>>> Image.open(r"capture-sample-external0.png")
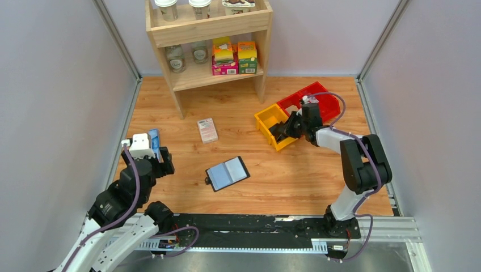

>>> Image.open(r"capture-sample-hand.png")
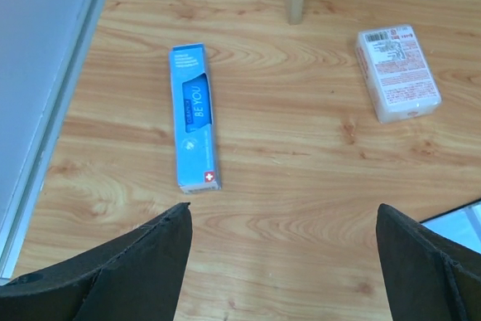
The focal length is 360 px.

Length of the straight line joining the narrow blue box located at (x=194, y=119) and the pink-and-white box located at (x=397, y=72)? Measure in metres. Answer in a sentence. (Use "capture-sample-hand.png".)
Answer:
The distance from the narrow blue box located at (x=194, y=119) to the pink-and-white box located at (x=397, y=72) is 0.230 m.
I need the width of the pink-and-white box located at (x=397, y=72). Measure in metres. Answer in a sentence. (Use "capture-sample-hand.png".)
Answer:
To fit around the pink-and-white box located at (x=397, y=72), the fingers should spread 0.073 m.
